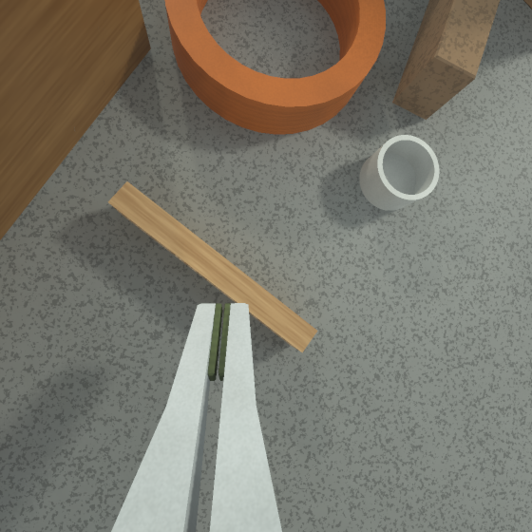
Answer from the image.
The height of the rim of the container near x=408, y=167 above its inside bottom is 1.4cm.
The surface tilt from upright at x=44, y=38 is 0 deg.
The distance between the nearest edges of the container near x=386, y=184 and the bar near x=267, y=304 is 7.3cm.
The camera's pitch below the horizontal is 79 deg.
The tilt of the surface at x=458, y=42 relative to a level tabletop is 0 deg.
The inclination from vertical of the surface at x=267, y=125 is 0 deg.
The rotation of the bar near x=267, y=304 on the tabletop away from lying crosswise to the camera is 38 deg.
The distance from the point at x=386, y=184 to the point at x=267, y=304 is 7.9cm.
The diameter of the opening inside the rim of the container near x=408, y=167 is 2.7cm.
